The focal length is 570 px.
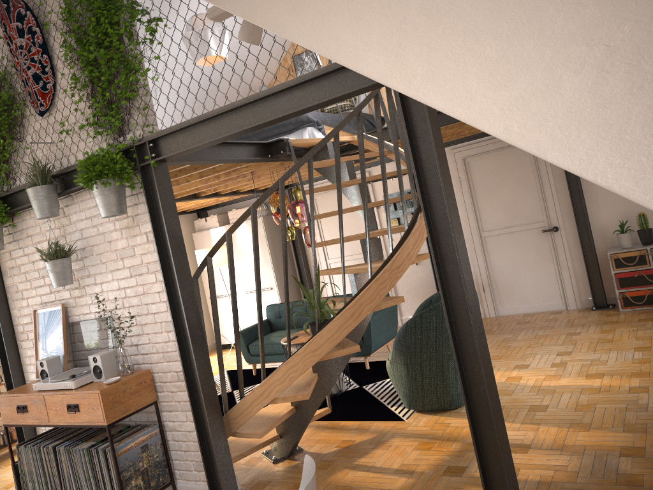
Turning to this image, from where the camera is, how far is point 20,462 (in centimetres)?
430

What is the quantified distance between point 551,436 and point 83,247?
3621mm

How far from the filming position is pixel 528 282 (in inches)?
287

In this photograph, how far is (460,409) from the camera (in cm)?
459

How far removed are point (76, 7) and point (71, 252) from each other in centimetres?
177

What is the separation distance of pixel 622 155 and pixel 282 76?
8.40 metres

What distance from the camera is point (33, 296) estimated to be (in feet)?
15.6

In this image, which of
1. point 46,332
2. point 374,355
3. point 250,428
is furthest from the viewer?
point 374,355

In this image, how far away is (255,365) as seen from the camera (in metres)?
7.21

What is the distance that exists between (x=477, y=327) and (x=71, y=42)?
3472 millimetres

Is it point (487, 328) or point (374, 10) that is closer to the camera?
point (374, 10)

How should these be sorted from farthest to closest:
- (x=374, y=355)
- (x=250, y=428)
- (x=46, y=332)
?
(x=374, y=355)
(x=46, y=332)
(x=250, y=428)

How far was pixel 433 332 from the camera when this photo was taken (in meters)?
4.43

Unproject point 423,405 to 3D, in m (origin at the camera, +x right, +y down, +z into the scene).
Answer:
(0.80, 1.51, 4.63)

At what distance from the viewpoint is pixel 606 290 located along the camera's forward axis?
6834 millimetres

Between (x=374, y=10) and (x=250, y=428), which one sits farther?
(x=250, y=428)

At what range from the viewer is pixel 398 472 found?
3.74 metres

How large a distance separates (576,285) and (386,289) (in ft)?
13.8

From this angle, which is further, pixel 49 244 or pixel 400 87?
pixel 49 244

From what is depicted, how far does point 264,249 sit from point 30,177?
4708mm

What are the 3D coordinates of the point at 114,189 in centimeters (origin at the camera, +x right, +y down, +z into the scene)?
(-141, -21, 377)

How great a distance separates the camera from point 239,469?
14.3ft

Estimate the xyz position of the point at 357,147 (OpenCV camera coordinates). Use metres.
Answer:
(0.31, -0.75, 5.74)
